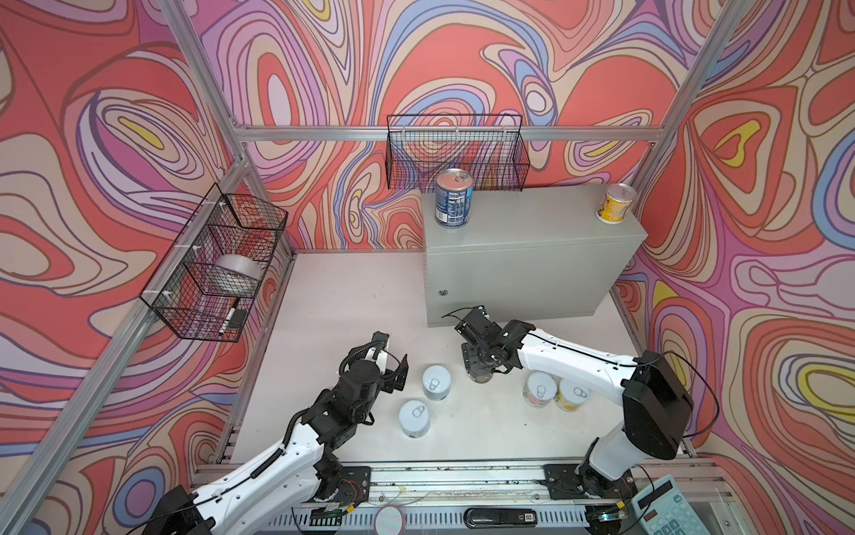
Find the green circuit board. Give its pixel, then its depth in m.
(319, 517), 0.721 m
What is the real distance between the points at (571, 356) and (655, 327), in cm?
64.9
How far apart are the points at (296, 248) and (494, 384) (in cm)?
88.7
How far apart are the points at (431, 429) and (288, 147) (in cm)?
89.3
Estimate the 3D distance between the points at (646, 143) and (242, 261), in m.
1.151
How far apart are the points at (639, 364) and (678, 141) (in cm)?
77.8
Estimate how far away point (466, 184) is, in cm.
73.9
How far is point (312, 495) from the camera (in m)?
0.620
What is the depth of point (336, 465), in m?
0.657
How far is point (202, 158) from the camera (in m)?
0.811
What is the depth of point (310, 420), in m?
0.578
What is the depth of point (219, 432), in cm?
85.2
